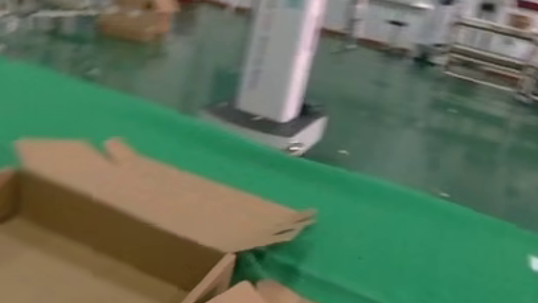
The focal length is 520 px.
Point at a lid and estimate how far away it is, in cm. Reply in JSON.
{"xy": [206, 212], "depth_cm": 57.5}
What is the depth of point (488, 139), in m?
4.102
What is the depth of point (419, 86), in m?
5.393
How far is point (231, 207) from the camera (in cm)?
62.4
